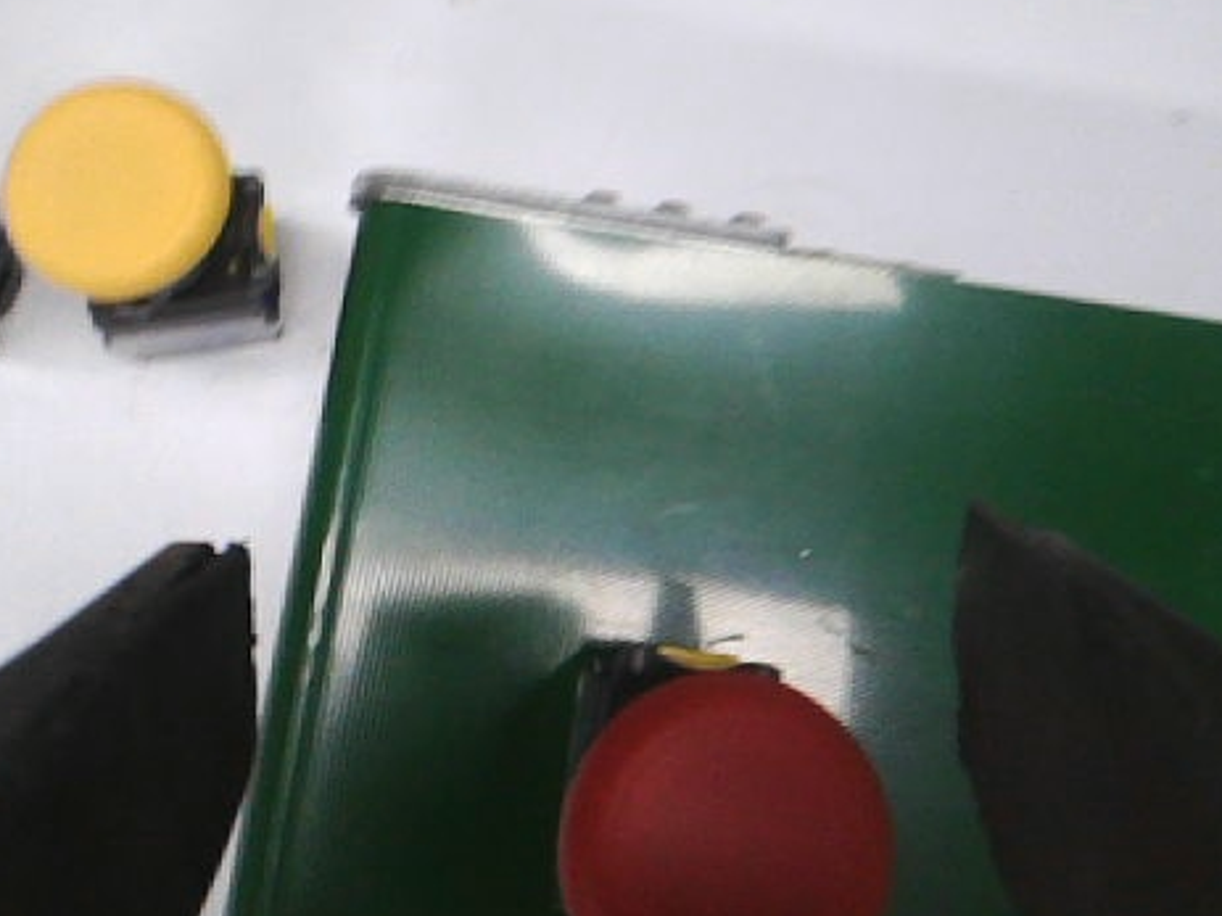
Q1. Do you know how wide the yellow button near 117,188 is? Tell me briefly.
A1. Somewhere near 0.037 meters.

